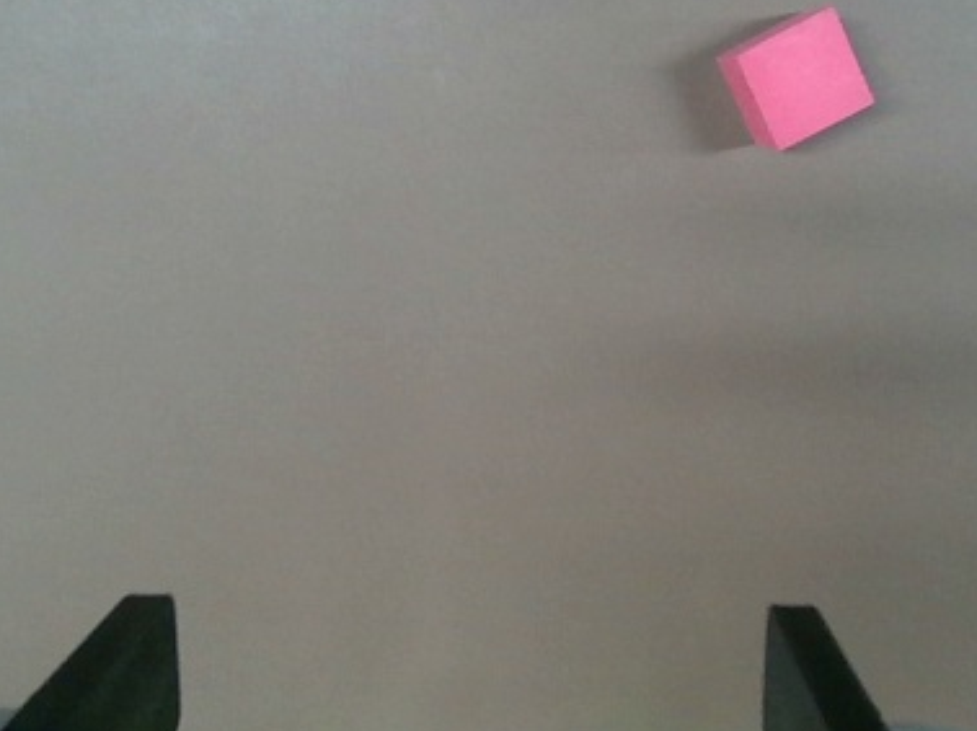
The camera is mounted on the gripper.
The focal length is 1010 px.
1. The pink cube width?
67 mm
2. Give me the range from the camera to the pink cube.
555 mm
